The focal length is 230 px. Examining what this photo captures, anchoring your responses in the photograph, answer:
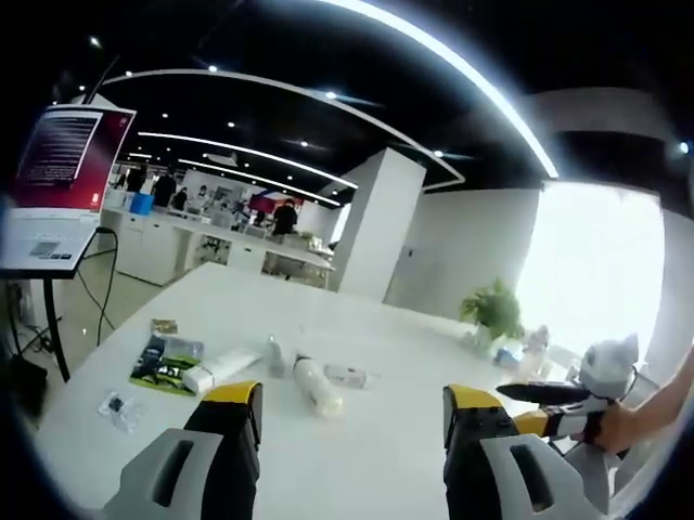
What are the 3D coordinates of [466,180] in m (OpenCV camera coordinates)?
(1.676, -1.555, 2.920)

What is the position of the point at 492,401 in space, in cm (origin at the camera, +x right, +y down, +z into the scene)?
(6.1, 5.2, 7.8)

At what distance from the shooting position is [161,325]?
0.355 meters

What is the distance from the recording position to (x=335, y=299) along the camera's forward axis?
113.2 cm

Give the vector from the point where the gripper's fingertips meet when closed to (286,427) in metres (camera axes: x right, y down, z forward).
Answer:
(-0.096, 0.156, 0.148)

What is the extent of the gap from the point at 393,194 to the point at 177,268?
3.008m

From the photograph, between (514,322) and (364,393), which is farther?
(514,322)

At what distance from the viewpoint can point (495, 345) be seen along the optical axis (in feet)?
3.043

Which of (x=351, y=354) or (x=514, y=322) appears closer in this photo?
(x=351, y=354)

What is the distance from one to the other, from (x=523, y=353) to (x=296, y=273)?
324.6 cm

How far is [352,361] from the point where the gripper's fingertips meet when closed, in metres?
0.452

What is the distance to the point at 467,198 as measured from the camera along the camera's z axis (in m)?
2.893

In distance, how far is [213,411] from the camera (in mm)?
72

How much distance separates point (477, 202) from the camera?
2719 mm

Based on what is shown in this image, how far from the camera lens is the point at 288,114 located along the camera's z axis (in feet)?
8.676

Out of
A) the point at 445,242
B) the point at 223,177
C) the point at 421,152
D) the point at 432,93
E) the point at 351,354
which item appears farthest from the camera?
the point at 223,177

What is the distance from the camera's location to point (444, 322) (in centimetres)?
142.7

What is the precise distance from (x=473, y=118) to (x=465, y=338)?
2.166 meters

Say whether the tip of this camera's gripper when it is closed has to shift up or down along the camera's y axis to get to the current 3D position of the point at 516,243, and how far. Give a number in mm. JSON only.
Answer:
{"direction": "up", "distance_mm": 508}

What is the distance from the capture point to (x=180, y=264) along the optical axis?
2.421m

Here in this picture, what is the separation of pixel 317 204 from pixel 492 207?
14.375 feet

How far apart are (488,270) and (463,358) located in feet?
6.619

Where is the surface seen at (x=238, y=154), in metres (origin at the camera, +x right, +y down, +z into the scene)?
(-2.876, -3.161, 4.428)

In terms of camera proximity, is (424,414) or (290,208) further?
(290,208)

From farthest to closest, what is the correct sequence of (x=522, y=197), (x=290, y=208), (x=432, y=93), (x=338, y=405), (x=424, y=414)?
(x=290, y=208), (x=522, y=197), (x=432, y=93), (x=424, y=414), (x=338, y=405)

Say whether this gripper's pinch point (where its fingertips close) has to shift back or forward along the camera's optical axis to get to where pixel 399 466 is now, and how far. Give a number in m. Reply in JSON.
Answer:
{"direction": "forward", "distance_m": 0.124}

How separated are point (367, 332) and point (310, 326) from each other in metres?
0.218
